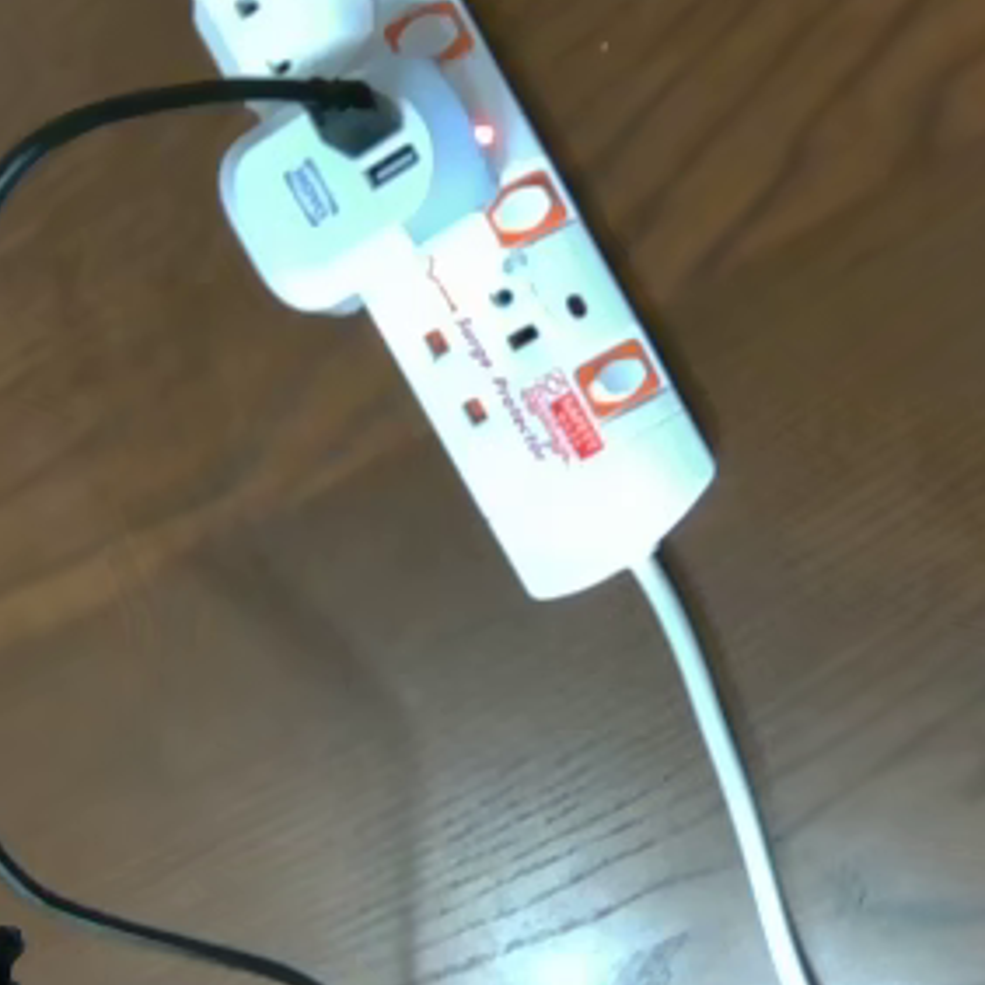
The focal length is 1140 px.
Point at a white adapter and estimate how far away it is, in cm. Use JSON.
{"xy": [406, 221], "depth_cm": 28.7}
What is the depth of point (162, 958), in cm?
38.7
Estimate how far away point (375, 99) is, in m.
0.28
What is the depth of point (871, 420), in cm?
33.6
